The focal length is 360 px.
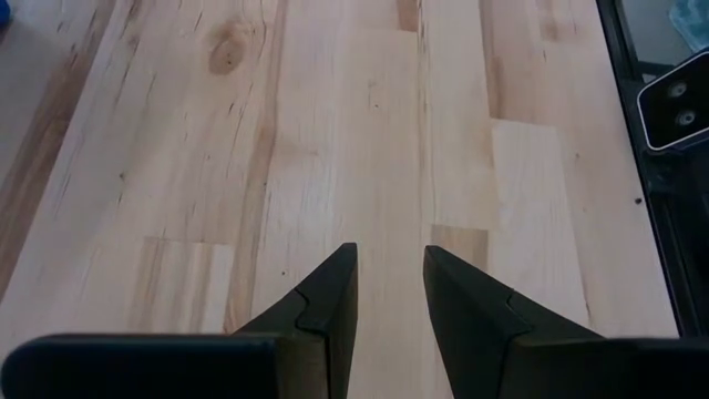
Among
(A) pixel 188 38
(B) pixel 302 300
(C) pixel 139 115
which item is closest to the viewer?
(B) pixel 302 300

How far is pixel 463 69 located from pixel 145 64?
182mm

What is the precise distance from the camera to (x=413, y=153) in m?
0.20

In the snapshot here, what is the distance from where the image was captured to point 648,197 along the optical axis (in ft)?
0.69

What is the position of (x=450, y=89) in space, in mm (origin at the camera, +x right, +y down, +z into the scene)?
(56, -68, 215)

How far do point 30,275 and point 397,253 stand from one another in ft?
0.52

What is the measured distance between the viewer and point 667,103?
0.20m

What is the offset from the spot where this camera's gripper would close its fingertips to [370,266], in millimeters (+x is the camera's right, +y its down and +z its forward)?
(-4, 12, 62)

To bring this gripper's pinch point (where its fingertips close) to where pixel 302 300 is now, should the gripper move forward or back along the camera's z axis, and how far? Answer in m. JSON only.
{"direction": "back", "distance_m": 0.040}

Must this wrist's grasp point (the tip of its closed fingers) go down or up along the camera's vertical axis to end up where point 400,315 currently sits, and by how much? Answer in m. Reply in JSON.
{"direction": "down", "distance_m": 0.033}

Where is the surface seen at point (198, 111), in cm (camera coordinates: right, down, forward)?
(-8.2, -4.7, 18.4)

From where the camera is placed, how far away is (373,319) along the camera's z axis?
0.16 metres

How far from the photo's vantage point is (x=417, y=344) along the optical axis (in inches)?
6.39

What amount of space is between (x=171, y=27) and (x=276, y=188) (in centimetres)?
11.4

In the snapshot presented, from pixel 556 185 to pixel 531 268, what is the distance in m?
0.05

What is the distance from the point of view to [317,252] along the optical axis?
170mm

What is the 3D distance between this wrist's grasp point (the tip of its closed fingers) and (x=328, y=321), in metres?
0.05

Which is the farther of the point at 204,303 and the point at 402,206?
the point at 402,206

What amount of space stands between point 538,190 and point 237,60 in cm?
18.4

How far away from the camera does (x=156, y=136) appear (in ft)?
0.58

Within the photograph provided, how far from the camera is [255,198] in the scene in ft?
0.57

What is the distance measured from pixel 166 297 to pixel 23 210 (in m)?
0.07

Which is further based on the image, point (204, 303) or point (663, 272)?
point (663, 272)

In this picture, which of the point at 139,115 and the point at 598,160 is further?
the point at 598,160

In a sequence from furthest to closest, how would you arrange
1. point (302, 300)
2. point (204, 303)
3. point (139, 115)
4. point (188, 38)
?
1. point (188, 38)
2. point (139, 115)
3. point (204, 303)
4. point (302, 300)

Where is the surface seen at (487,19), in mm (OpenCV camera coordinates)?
(89, -123, 241)

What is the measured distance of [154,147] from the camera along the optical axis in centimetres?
17.4
